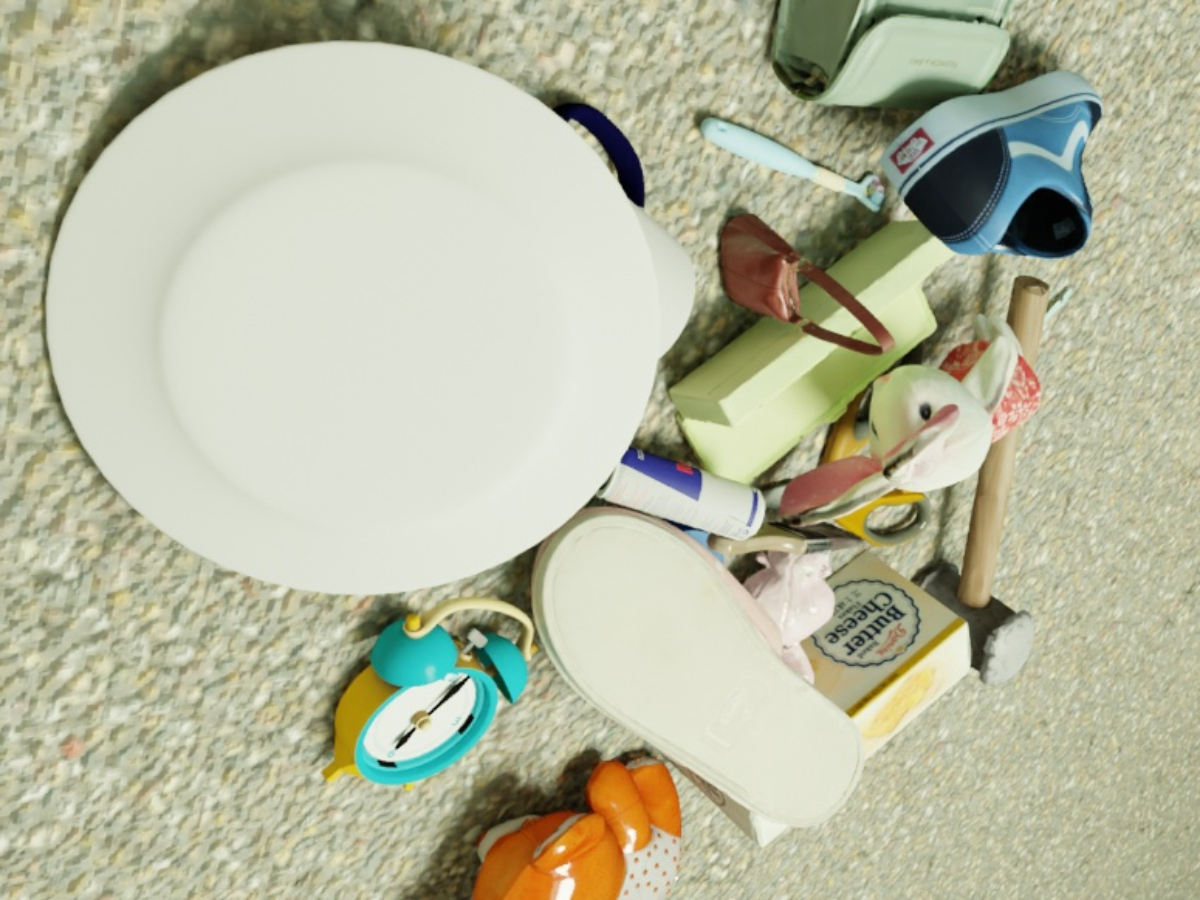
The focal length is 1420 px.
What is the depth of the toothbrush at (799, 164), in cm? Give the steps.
Edges: (699, 122), (884, 197)
Actual size across the line of sight ≈ 10.8 cm
Size in the image = √((884 - 699)² + (197 - 122)²) = 200 px
Distance = focal length · actual size / size in the image = 1420 · 10.8 / 200 = 76.7 cm
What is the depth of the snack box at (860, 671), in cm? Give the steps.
Edges: (928, 592), (718, 803)
Actual size across the line of sight ≈ 20.7 cm
Size in the image = √((928 - 718)² + (803 - 592)²) = 298 px
Distance = focal length · actual size / size in the image = 1420 · 20.7 / 298 = 98.6 cm
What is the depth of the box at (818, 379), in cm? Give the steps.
Edges: (693, 451), (953, 252)
Actual size across the line of sight ≈ 19.3 cm
Size in the image = √((953 - 693)² + (451 - 252)²) = 327 px
Distance = focal length · actual size / size in the image = 1420 · 19.3 / 327 = 83.8 cm
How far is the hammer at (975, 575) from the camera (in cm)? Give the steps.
Edges: (1019, 276), (1001, 684)
Actual size across the line of sight ≈ 29.6 cm
Size in the image = √((1019 - 1001)² + (684 - 276)²) = 408 px
Distance = focal length · actual size / size in the image = 1420 · 29.6 / 408 = 103.0 cm
